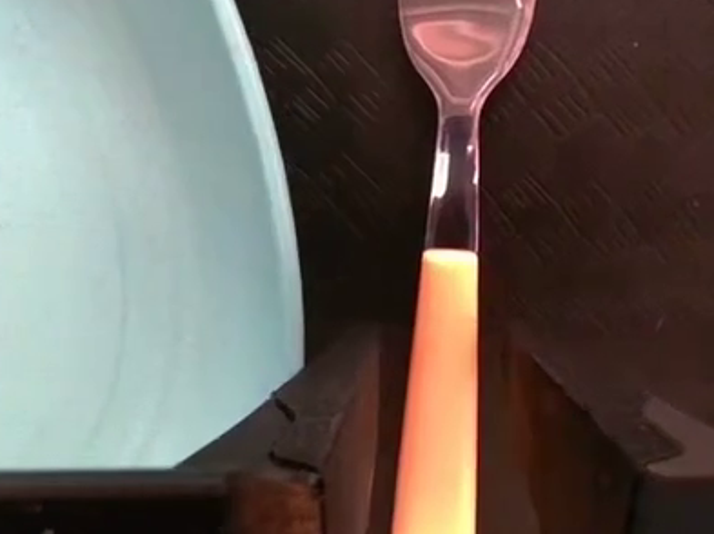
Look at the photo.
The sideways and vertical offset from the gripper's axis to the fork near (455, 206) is 0.2 cm right and 2.4 cm up.
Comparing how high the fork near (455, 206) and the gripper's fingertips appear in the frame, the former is higher.
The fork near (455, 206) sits 2.6 cm from the gripper's fingertips.
